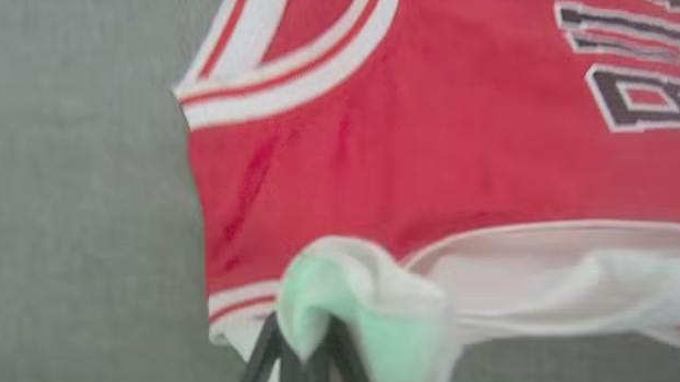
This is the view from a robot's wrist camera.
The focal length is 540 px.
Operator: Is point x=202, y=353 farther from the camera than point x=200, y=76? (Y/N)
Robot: N
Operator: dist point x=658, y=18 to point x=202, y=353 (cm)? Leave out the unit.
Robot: 21.7
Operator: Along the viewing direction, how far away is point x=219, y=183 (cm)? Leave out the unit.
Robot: 19.7
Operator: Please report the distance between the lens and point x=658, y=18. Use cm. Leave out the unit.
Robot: 22.1
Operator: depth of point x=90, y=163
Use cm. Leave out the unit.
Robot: 21.1
